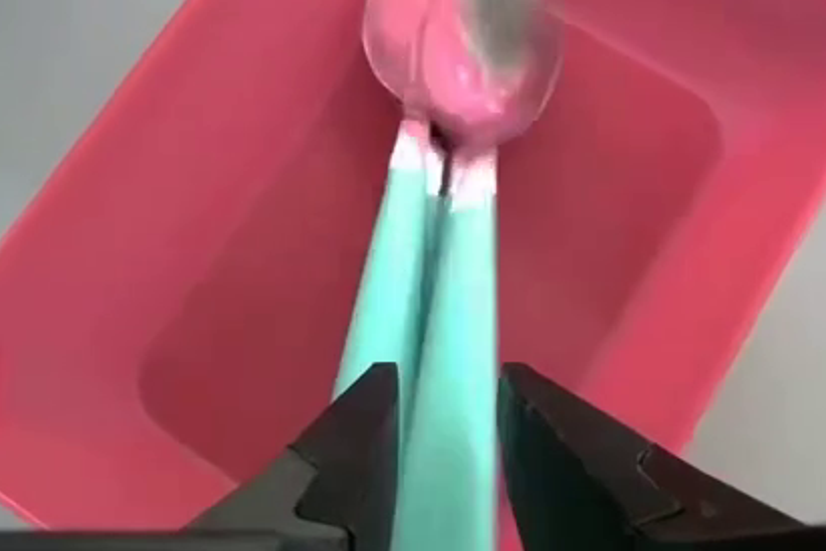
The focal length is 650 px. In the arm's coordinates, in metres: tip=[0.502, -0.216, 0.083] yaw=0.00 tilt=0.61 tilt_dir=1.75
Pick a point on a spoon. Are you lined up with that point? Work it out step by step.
Spoon: at (487, 49)
Going straight down, the gripper lands at: (466, 400)
Offset right in the image: about 0.007 m
Offset up in the image: about 0.086 m
Image right, in the arm's axes = (cos(yaw), sin(yaw)) = (cos(0.00), sin(0.00)) = (1.000, 0.000)
Image up, in the arm's axes = (-sin(yaw), cos(yaw)) = (0.000, 1.000)
Move = offset right * image right + offset up * image up = 0.007 * (1.000, 0.000) + 0.086 * (0.000, 1.000) = (0.007, 0.086) m
New position = tip + move = (0.502, -0.216) + (0.007, 0.086) = (0.509, -0.130) m
Length of the move = sqrt(0.007^2 + 0.086^2) = 0.086 m
Lined up (within 0.02 m)? 0.086 >= 0.02, so no
